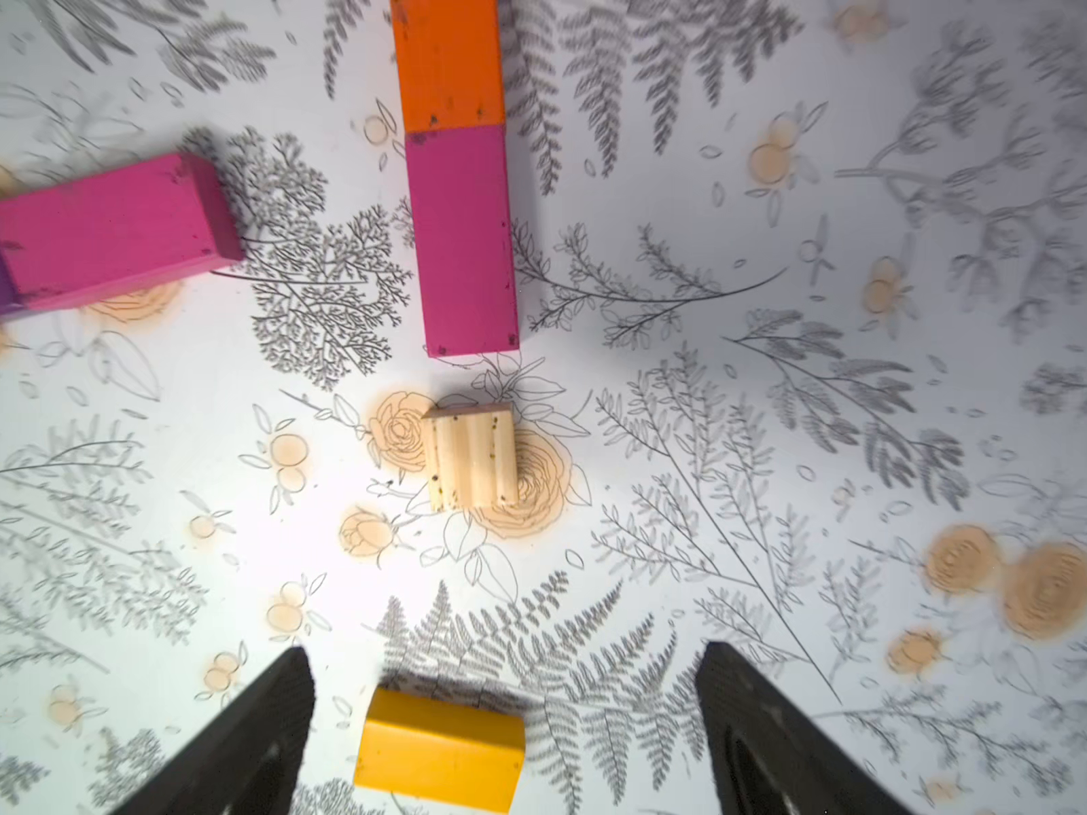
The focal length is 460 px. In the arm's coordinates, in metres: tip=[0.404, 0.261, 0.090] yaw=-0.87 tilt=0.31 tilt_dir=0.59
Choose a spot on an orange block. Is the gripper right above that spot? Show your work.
Orange block: pixel (449, 32)
Where the gripper would land: (498, 527)
Gap right in the picture ≈ -0.014 m
Gap up in the picture ≈ 0.141 m
Picture right, in the arm's axes = (cos(yaw), sin(yaw)) = (cos(-0.87), sin(-0.87)) = (0.645, -0.764)
Picture up, in the arm's axes = (-sin(yaw), cos(yaw)) = (0.764, 0.645)
Move = gap right × picture right + gap up × picture up = -0.014 × (0.645, -0.764) + 0.141 × (0.764, 0.645) = (0.099, 0.102) m
Goal = tip + move = (0.404, 0.261) + (0.099, 0.102) = (0.503, 0.363) m
Length of the move = √(0.099² + 0.102²) = 0.142 m
Lined up (within 0.02 m)? 0.142 ≥ 0.02, so no
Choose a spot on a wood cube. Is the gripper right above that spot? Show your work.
Wood cube: pixel (471, 473)
Where the gripper would land: (498, 527)
Gap right in the picture ≈ -0.008 m
Gap up in the picture ≈ 0.023 m
Picture right, in the arm's axes = (cos(yaw), sin(yaw)) = (cos(-0.87), sin(-0.87)) = (0.645, -0.764)
Picture up, in the arm's axes = (-sin(yaw), cos(yaw)) = (0.764, 0.645)
Move = gap right × picture right + gap up × picture up = -0.008 × (0.645, -0.764) + 0.023 × (0.764, 0.645) = (0.012, 0.021) m
Goal = tip + move = (0.404, 0.261) + (0.012, 0.021) = (0.416, 0.282) m
Length of the move = √(0.012² + 0.021²) = 0.024 m
Lined up (within 0.02 m)? 0.024 ≥ 0.02, so no
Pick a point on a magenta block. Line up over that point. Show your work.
Magenta block: pixel (453, 159)
Where the gripper would land: (498, 527)
Gap right in the picture ≈ -0.014 m
Gap up in the picture ≈ 0.111 m
Picture right, in the arm's axes = (cos(yaw), sin(yaw)) = (cos(-0.87), sin(-0.87)) = (0.645, -0.764)
Picture up, in the arm's axes = (-sin(yaw), cos(yaw)) = (0.764, 0.645)
Move = gap right × picture right + gap up × picture up = -0.014 × (0.645, -0.764) + 0.111 × (0.764, 0.645) = (0.076, 0.082) m
Goal = tip + move = (0.404, 0.261) + (0.076, 0.082) = (0.480, 0.343) m
Length of the move = √(0.076² + 0.082²) = 0.112 m
Lined up to begin with (within 0.02 m)? 0.112 ≥ 0.02, so no
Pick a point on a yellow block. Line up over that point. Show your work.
Yellow block: pixel (439, 751)
Where the gripper would land: (498, 527)
Gap right in the picture ≈ -0.021 m
Gap up in the picture ≈ -0.075 m
Picture right, in the arm's axes = (cos(yaw), sin(yaw)) = (cos(-0.87), sin(-0.87)) = (0.645, -0.764)
Picture up, in the arm's axes = (-sin(yaw), cos(yaw)) = (0.764, 0.645)
Move = gap right × picture right + gap up × picture up = -0.021 × (0.645, -0.764) + (-0.075) × (0.764, 0.645) = (-0.071, -0.032) m
Goal = tip + move = (0.404, 0.261) + (-0.071, -0.032) = (0.333, 0.229) m
Length of the move = √((-0.071)² + (-0.032)²) = 0.078 m
Lined up to begin with (within 0.02 m)? 0.078 ≥ 0.02, so no
